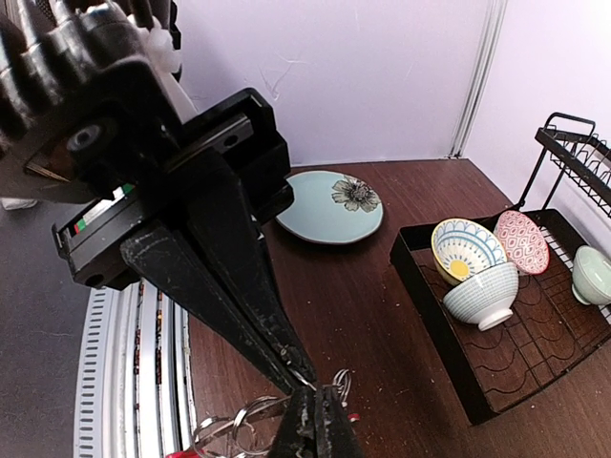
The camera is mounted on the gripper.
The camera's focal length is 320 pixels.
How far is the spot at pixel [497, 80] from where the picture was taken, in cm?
64.4 centimetres
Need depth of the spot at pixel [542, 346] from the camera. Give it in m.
0.366 metres
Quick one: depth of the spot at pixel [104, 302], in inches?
15.3 inches
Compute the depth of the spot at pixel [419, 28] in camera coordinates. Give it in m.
0.595 metres
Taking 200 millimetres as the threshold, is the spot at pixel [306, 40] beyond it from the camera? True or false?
true
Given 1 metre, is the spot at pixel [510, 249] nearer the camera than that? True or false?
true
